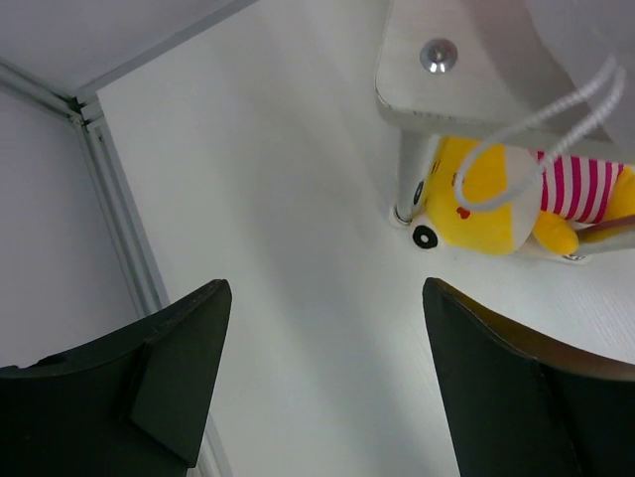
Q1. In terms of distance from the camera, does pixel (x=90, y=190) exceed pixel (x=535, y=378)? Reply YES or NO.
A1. YES

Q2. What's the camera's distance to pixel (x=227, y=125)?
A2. 51.8 centimetres

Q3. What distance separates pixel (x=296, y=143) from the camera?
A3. 49.8 centimetres

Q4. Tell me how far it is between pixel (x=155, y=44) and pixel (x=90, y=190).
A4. 23.4 centimetres

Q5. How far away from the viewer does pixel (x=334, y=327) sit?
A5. 46.4 centimetres

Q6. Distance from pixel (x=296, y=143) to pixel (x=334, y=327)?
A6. 23.5 centimetres

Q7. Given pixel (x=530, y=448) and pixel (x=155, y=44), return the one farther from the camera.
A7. pixel (x=155, y=44)

